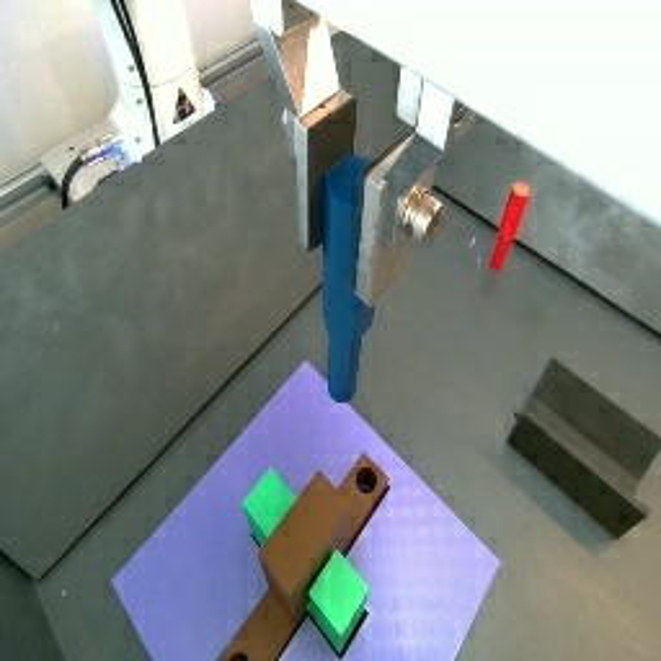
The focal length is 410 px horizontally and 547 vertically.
> is pixel column 357, row 86 behind pixel column 282, row 52 depth-wise
Answer yes or no.
yes
> is pixel column 91, row 600 behind pixel column 331, row 502 depth-wise
Answer yes or no.
yes
> is pixel column 566, row 78 behind pixel column 349, row 445 depth-wise
Answer yes or no.
no
> Depth to pixel column 497, row 636, please. (in mm)
356
